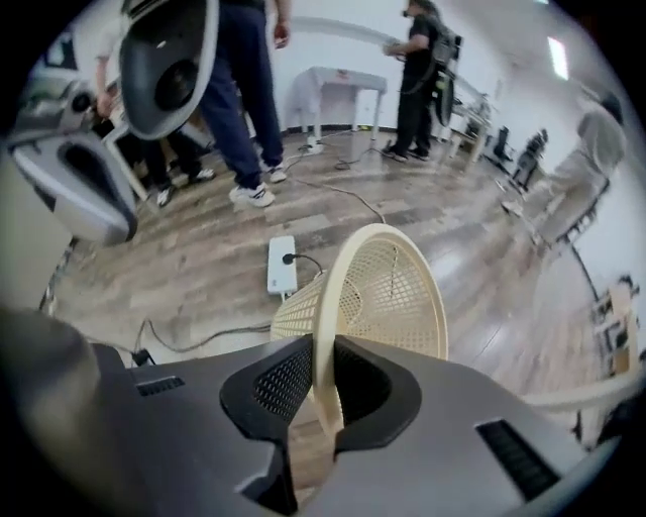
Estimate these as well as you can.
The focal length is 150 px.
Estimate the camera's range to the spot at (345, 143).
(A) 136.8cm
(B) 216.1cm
A
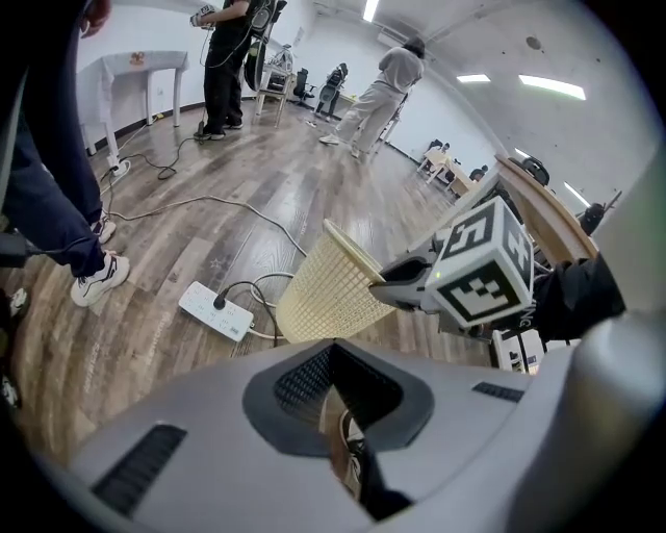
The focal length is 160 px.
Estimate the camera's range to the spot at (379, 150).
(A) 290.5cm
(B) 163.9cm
A
